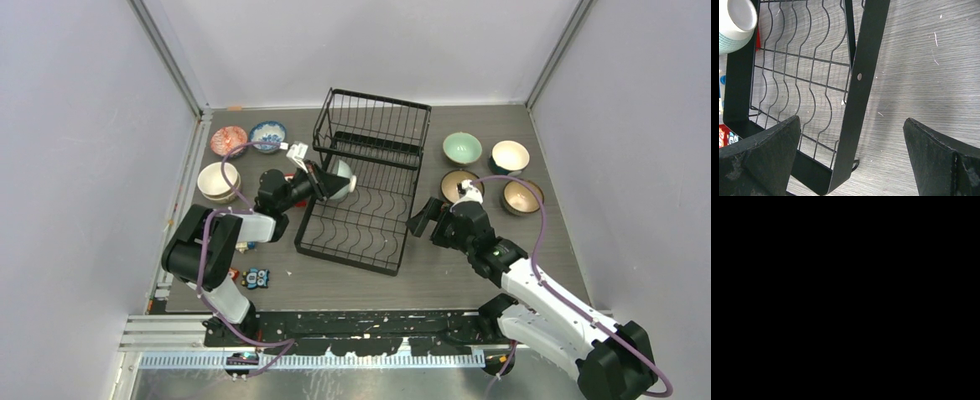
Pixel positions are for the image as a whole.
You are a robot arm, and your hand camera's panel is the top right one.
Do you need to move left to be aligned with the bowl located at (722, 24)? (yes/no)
Yes.
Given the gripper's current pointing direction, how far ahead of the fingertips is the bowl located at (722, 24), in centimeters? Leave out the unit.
12.7
